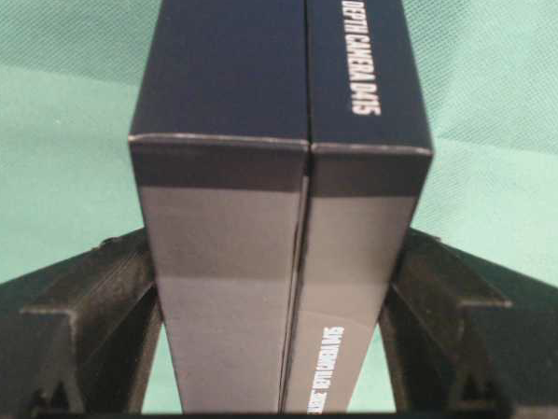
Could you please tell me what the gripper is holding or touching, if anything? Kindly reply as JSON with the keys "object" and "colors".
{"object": "box labelled DEPTH CAMERA D415", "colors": ["dark blue", "grey"]}
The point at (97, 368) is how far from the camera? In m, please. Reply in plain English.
I'd say 0.118 m.
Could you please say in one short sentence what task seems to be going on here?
The gripper seems to be grasping a box, perhaps to pick it up or put it down.
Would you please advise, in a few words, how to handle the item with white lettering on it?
Grip its sides gently, without crushing.
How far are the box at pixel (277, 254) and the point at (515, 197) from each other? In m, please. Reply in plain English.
About 0.168 m.
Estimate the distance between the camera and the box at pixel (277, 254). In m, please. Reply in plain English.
That's 0.111 m.
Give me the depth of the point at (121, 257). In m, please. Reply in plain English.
Approximately 0.119 m.
